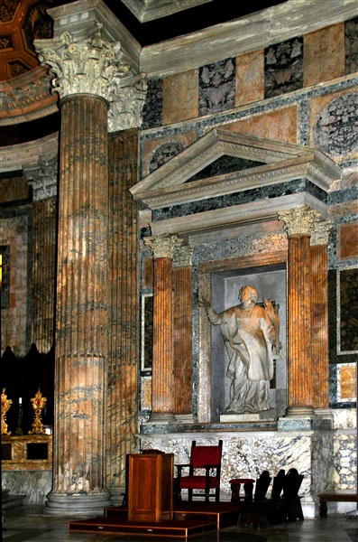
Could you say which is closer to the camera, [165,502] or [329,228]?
[165,502]

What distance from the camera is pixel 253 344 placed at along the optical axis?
13.9 metres

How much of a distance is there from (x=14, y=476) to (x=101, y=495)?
3.74 meters

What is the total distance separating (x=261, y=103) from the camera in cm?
1431

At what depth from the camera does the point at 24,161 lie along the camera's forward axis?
18.8m

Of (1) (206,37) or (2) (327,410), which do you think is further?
(1) (206,37)

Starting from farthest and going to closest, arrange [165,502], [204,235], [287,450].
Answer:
[204,235]
[287,450]
[165,502]

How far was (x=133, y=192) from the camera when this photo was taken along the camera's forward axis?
1484 centimetres

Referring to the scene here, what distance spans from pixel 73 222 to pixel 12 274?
621 centimetres

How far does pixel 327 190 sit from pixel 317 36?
9.79ft

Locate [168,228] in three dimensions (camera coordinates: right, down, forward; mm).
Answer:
(-209, -810, 14406)

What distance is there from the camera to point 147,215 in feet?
50.1

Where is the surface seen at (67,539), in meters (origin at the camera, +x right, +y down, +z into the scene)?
(-1.41, 3.39, 9.42)

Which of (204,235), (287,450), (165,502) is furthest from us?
(204,235)

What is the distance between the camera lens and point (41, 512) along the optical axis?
12969 mm

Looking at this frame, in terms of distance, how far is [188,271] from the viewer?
1470cm

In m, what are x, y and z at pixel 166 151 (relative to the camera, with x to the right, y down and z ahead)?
(-0.26, -2.46, 15.37)

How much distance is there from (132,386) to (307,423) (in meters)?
3.89

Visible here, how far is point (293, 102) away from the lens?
45.7 ft

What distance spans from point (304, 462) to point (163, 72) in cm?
847

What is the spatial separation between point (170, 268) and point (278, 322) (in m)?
2.32

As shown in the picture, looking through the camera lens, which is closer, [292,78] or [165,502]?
[165,502]

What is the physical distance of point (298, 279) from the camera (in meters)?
12.7
